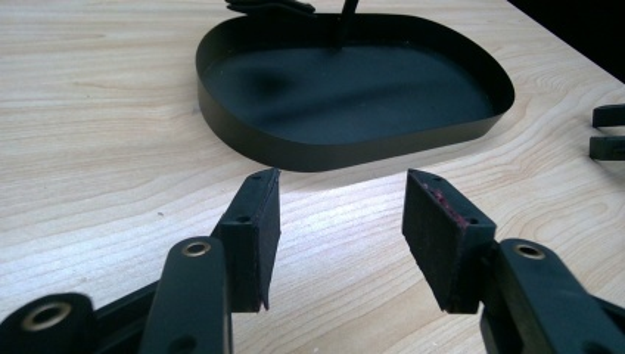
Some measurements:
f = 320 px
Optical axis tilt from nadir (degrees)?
39 degrees.

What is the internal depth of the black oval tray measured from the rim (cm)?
2.7 cm.

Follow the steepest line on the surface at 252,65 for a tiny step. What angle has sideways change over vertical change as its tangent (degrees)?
89 degrees.

